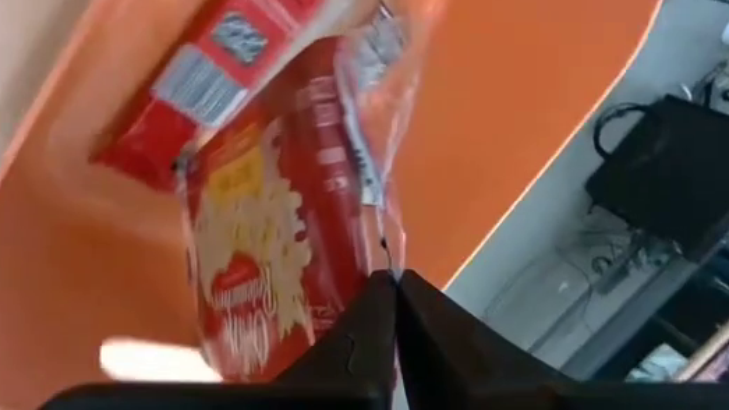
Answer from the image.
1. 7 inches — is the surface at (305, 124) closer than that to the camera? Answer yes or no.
yes
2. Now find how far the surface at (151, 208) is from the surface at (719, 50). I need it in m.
Just about 2.896 meters.
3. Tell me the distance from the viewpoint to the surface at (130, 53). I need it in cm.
Roughly 20.2 centimeters from the viewpoint.
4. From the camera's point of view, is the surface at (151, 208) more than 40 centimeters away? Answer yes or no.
no
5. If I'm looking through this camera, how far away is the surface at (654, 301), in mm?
The surface at (654, 301) sits about 2167 millimeters away.
